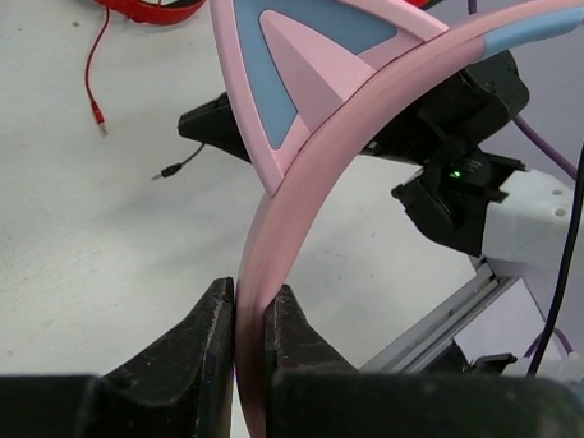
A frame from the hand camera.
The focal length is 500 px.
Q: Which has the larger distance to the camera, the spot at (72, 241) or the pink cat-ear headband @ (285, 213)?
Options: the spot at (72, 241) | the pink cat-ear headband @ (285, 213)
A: the spot at (72, 241)
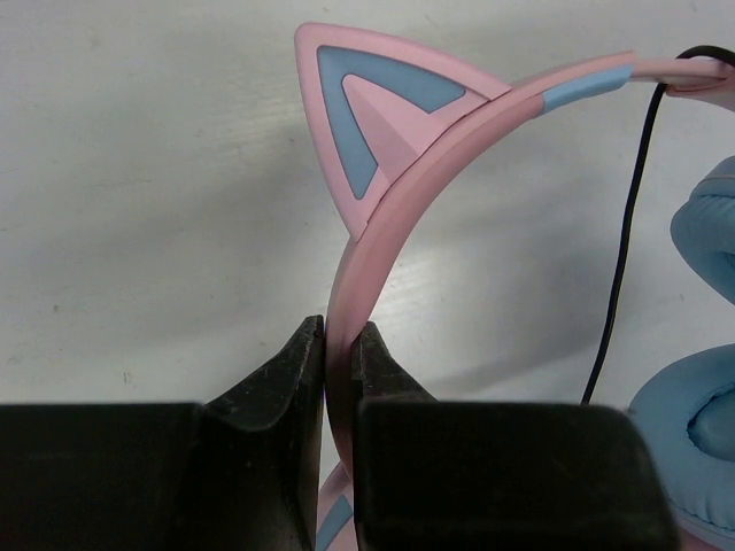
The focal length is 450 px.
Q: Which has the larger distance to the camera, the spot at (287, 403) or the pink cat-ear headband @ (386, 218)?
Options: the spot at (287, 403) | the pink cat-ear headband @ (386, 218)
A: the pink cat-ear headband @ (386, 218)
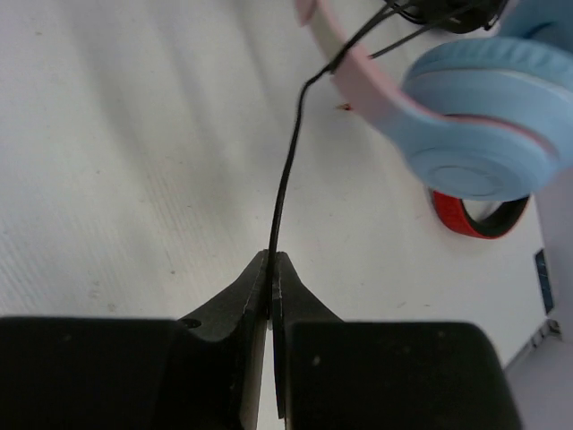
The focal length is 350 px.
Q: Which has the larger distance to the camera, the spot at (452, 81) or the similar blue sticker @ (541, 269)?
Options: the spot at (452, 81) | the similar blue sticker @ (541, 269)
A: the similar blue sticker @ (541, 269)
